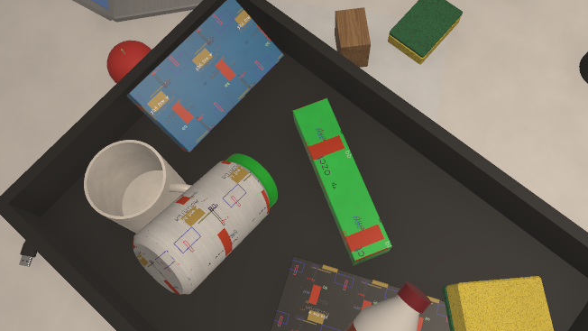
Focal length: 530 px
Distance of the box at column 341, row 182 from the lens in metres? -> 0.63
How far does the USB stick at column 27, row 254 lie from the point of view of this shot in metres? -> 0.66
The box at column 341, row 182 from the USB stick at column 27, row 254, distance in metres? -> 0.39
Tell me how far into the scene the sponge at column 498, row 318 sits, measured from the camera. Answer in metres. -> 0.52
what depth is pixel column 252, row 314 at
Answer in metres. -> 0.63
